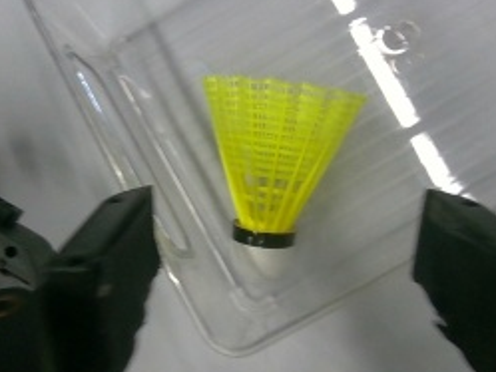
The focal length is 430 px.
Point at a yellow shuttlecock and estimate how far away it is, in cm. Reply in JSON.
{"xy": [279, 166], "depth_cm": 16.3}
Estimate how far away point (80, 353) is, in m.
0.072
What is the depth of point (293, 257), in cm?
19.9
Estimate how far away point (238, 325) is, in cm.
19.9
